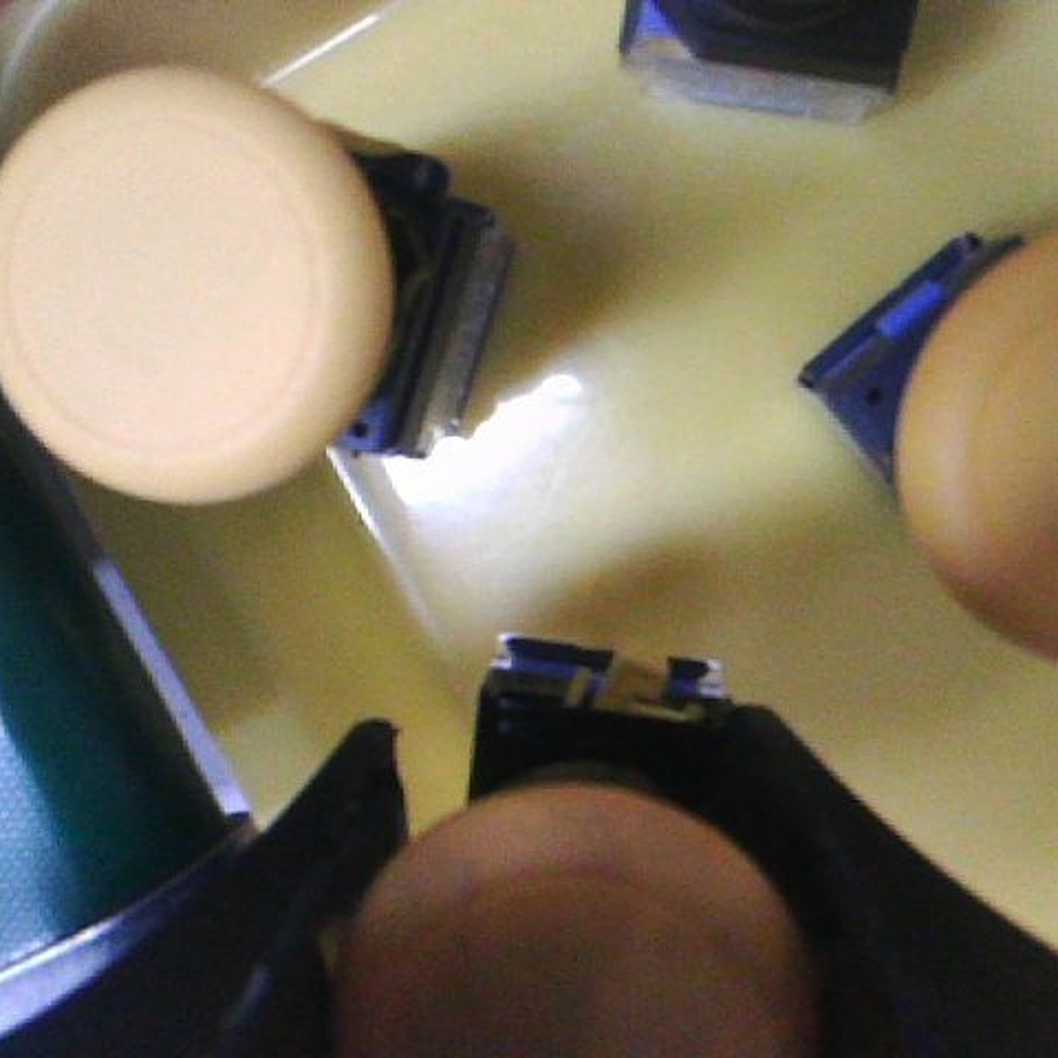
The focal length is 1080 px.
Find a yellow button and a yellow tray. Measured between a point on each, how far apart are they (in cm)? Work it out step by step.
Yellow button: pixel (186, 274), depth ≈ 9.5 cm
Yellow tray: pixel (640, 494), depth ≈ 17.1 cm
Gap across the image ≈ 4.9 cm
Depth gap = 17.1 - 9.5 = 7.6 cm
Total distance = √(gap across the image² + depth gap²) = √(4.9² + 7.6²) = 9.0 cm
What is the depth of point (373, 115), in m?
0.168
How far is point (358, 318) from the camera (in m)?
0.095
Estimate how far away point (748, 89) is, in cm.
14.7
